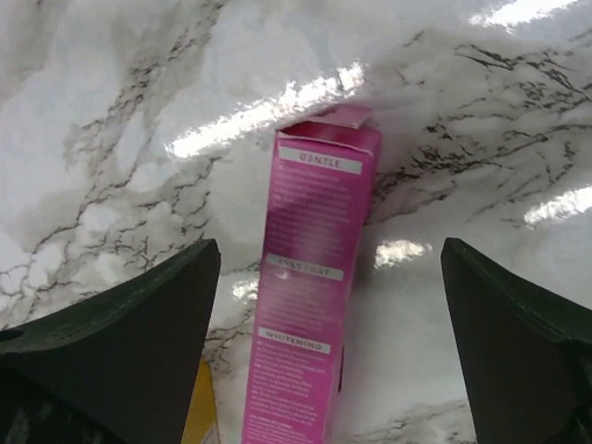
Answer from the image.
**To tow the yellow carton at (199, 443) toward the nearer side edge of the picture, do you pull it right?**
no

**Relative to the yellow carton at (199, 443), is the camera's pointing error a leftward one?**
no

